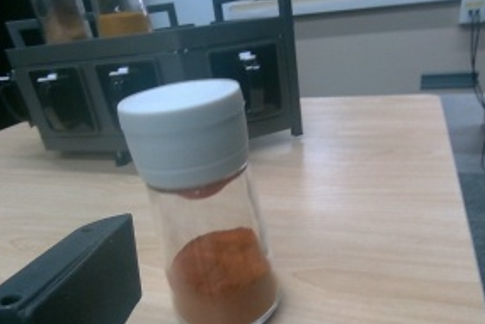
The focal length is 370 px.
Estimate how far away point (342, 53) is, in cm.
174.2
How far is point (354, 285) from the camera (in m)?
0.253
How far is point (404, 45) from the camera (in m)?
1.665
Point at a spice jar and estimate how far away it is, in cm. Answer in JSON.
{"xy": [182, 123], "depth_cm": 15.4}
